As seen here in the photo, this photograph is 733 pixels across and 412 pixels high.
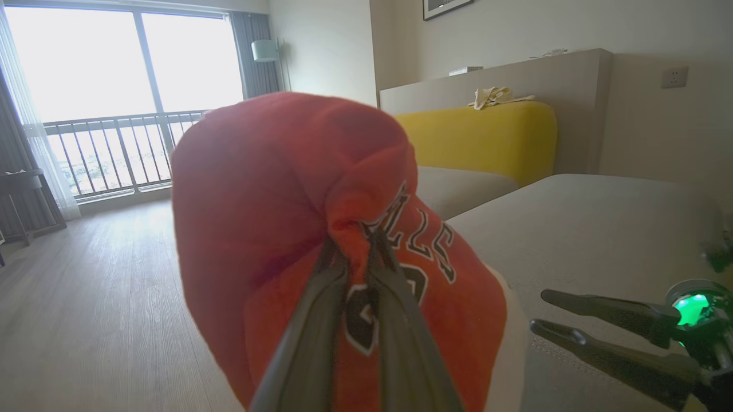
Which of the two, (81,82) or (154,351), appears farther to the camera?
(81,82)

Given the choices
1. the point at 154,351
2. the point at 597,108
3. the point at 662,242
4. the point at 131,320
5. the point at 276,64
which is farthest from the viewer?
the point at 276,64

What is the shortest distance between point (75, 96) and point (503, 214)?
3.816m

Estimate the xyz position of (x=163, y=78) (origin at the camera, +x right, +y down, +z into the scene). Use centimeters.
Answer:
(-221.2, -131.9, 302.7)

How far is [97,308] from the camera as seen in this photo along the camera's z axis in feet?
3.753

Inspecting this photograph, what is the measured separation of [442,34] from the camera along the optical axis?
205.5 cm

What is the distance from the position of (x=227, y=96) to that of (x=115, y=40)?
45.42 inches

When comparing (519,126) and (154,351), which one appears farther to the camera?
(519,126)

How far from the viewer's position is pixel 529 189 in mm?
917

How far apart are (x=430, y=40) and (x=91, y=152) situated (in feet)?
11.079

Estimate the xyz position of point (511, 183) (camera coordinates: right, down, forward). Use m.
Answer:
(0.639, -0.060, 1.205)

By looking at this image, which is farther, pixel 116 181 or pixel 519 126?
pixel 116 181

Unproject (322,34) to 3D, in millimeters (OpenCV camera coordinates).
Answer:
(-397, -1570, 2678)

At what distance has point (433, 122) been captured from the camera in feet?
5.161

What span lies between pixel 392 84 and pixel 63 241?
2.841 metres

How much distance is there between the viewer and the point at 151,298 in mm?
1192

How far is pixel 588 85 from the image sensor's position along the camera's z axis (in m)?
1.181

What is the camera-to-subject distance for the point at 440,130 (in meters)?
1.537

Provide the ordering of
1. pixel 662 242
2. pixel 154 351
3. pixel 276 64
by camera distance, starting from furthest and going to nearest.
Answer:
1. pixel 276 64
2. pixel 154 351
3. pixel 662 242

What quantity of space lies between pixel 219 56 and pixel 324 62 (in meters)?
1.516

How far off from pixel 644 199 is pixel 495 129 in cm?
67.7

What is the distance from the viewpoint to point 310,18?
2.786m

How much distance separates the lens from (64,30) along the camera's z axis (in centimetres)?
246.8
